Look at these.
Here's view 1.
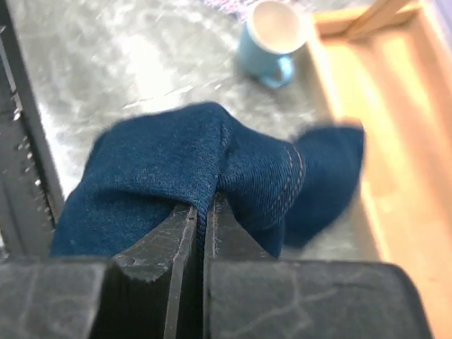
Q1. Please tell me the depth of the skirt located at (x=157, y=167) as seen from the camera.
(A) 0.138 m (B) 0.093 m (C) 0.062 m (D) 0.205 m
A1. (A) 0.138 m

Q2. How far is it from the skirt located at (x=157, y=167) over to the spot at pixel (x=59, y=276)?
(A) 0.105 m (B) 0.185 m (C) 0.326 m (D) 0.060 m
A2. (A) 0.105 m

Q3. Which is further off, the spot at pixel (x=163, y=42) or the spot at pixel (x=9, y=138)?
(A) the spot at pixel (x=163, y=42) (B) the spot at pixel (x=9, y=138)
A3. (A) the spot at pixel (x=163, y=42)

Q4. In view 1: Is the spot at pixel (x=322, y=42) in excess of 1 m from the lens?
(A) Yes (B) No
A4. (B) No

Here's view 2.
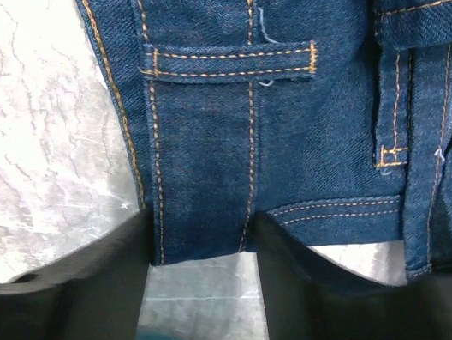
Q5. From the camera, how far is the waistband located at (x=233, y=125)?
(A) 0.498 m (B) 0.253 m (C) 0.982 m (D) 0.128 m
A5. (D) 0.128 m

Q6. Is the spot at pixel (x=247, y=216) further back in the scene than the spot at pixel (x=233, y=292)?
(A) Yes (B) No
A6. (B) No

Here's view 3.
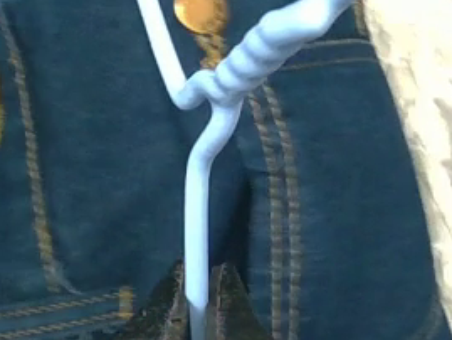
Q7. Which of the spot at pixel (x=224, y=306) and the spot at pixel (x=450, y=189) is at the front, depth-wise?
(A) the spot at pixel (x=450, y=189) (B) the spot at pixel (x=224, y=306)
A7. (B) the spot at pixel (x=224, y=306)

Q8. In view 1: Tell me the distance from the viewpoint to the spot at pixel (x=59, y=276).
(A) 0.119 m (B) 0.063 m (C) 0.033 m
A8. (C) 0.033 m

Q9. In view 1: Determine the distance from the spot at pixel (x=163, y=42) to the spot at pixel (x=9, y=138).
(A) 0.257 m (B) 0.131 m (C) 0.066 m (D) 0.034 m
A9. (A) 0.257 m

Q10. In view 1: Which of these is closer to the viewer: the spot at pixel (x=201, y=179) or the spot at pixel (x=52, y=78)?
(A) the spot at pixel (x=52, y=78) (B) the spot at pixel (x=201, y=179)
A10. (B) the spot at pixel (x=201, y=179)

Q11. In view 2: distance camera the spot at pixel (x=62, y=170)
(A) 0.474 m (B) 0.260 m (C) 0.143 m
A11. (C) 0.143 m

